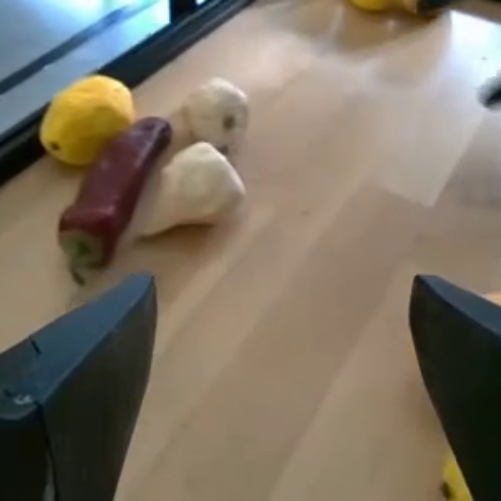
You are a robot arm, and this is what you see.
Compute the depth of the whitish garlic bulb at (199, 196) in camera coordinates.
304 mm

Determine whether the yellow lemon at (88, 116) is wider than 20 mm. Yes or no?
Yes

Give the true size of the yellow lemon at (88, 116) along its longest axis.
64 mm

